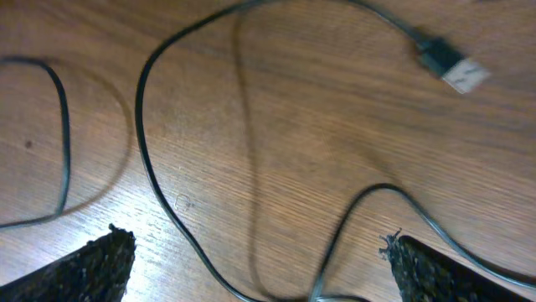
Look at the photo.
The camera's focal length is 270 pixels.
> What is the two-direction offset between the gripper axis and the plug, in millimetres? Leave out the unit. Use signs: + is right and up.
(+105, +47)
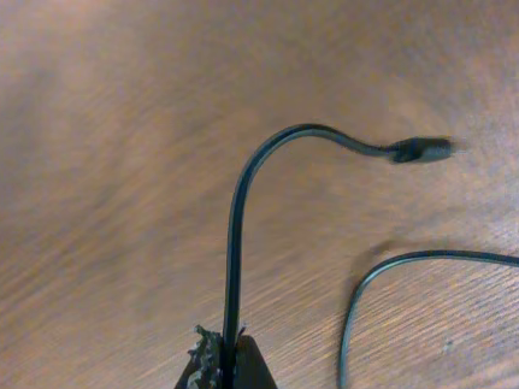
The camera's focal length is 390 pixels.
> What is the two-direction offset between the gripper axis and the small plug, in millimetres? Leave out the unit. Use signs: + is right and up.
(+76, +26)
